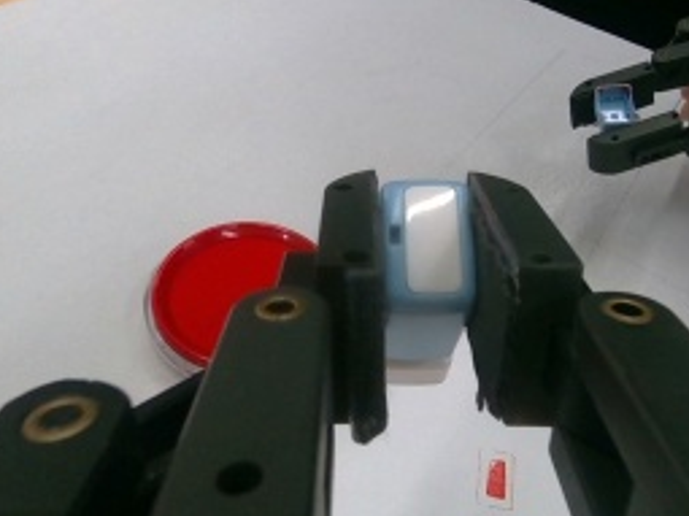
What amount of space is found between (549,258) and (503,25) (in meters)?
0.423

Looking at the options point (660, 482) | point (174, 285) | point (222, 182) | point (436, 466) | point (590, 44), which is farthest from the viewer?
point (590, 44)

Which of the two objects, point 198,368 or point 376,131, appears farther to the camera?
point 376,131

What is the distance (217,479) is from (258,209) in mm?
244

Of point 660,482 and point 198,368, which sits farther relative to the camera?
point 198,368

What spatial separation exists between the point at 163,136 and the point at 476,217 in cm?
25.5

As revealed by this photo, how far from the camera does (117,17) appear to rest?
391 millimetres

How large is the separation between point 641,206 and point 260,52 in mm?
253

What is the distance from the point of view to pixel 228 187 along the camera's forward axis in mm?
300

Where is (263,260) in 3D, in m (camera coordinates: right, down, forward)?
(-0.034, 0.001, 0.254)

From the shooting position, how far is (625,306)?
7.7 cm

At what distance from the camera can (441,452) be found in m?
0.217

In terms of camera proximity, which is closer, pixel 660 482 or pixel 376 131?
pixel 660 482

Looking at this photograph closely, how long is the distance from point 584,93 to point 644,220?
86mm

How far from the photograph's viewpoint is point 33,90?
332 mm

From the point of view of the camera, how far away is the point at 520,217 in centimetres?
9.5

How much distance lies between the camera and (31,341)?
0.760ft

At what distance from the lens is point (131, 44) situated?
1.221 ft

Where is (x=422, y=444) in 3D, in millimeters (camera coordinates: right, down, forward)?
(30, 71, 219)

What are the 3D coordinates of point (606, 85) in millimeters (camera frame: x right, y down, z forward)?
(126, -83, 277)

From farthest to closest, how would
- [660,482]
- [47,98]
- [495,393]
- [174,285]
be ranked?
[47,98] > [174,285] > [495,393] > [660,482]

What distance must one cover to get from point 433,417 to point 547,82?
278 mm

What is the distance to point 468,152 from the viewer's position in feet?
1.120
